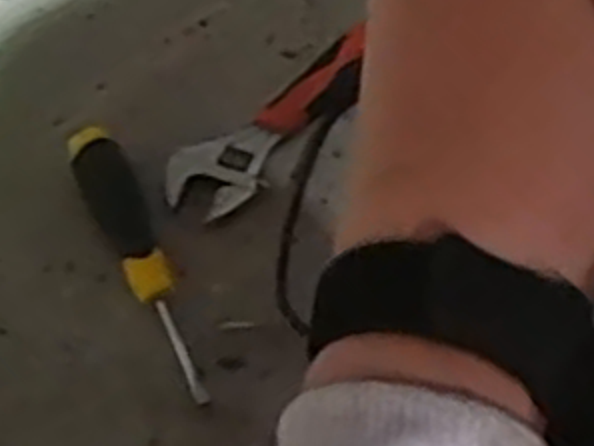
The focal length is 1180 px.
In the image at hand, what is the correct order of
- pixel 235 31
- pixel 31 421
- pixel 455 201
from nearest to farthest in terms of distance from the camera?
pixel 455 201 → pixel 31 421 → pixel 235 31

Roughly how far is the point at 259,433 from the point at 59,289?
0.424 ft

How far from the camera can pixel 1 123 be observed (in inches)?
25.27

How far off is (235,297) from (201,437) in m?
0.08

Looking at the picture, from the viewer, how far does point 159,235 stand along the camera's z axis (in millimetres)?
608

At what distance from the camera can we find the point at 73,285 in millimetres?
598

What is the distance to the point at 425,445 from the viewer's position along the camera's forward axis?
0.23 meters

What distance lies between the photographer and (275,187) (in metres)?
0.63

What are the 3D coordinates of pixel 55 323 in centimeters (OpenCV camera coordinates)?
(-12.3, 5.1, 58.8)

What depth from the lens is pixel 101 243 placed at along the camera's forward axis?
1.992 ft

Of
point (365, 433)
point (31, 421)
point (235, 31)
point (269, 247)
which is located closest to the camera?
point (365, 433)

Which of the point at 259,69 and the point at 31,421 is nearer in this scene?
the point at 31,421

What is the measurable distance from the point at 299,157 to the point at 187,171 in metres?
0.06

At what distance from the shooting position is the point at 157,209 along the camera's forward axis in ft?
2.02

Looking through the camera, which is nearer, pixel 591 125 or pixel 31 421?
pixel 591 125

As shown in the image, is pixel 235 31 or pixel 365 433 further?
pixel 235 31

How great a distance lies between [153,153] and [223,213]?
51 mm

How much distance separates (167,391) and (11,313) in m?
0.09

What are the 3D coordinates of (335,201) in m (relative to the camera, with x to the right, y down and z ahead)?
(0.020, -0.012, 0.639)

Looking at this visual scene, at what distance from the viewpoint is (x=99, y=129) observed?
631 mm

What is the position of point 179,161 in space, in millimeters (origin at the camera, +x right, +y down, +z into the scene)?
(-63, -33, 631)

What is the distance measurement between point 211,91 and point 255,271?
0.12 m

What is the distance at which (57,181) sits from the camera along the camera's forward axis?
24.71 inches
